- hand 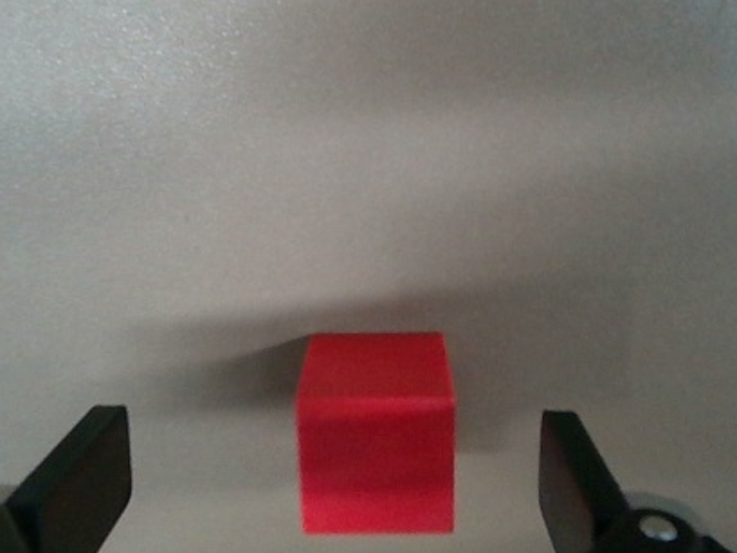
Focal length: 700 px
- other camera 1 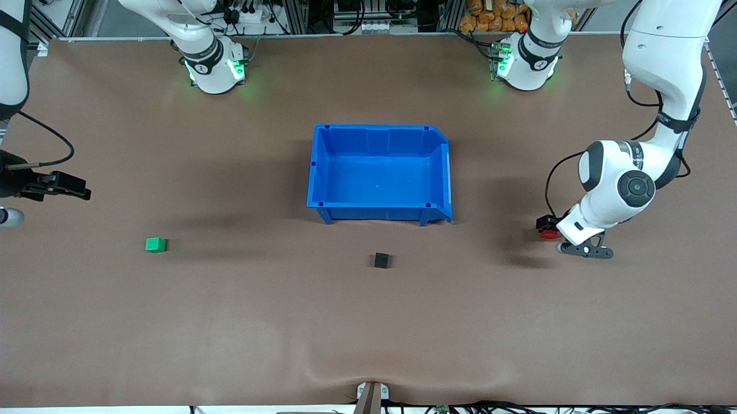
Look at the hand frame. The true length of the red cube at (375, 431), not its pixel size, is 4.4 centimeters.
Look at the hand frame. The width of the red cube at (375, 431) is 3.2 centimeters.
